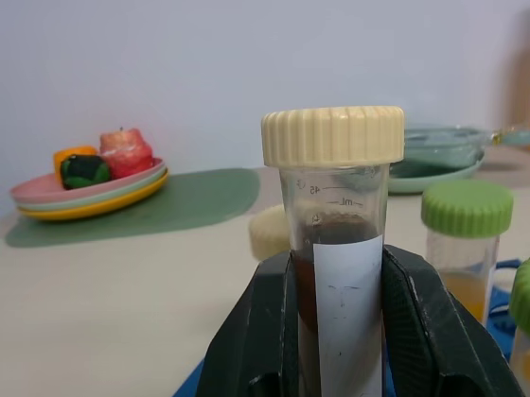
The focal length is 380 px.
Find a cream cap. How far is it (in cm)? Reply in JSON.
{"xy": [347, 135], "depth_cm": 7.5}
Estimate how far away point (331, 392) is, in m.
0.090
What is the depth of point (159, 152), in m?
0.595
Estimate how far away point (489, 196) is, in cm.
14.6
